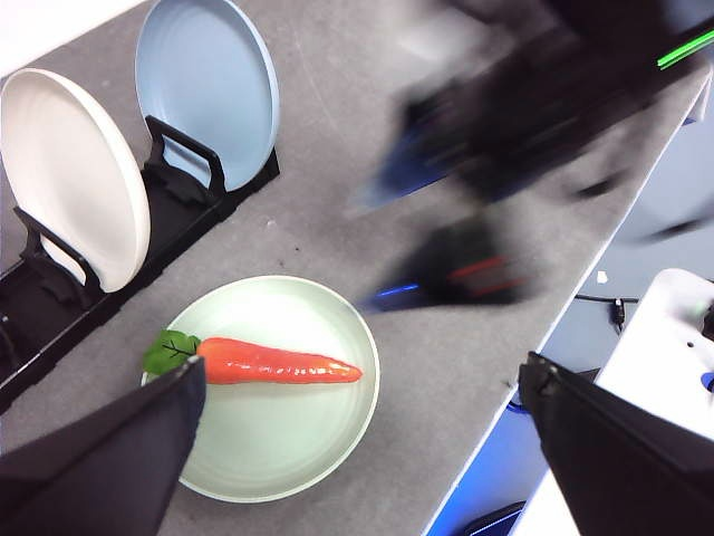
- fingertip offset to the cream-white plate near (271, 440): Left: 7.7 cm, down: 20.8 cm, forward: 22.8 cm
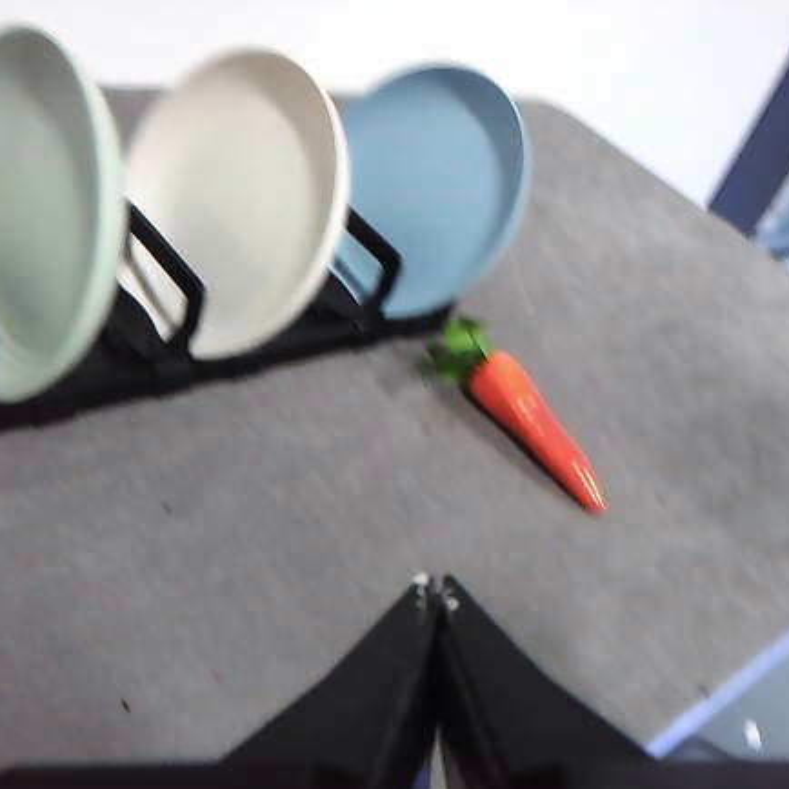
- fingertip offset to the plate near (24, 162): Left: 22.8 cm, up: 5.3 cm, forward: 37.0 cm
